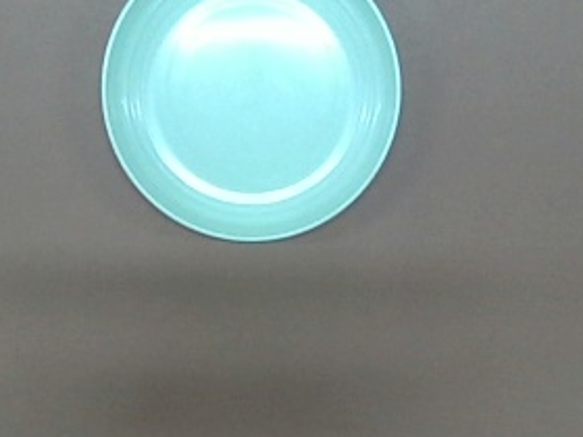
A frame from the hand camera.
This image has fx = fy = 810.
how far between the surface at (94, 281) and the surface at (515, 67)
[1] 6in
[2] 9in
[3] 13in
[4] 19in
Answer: [3] 13in
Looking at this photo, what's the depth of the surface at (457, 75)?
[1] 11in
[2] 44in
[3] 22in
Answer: [3] 22in
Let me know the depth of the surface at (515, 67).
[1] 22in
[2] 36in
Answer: [1] 22in
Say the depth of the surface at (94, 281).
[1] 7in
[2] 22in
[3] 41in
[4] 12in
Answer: [2] 22in
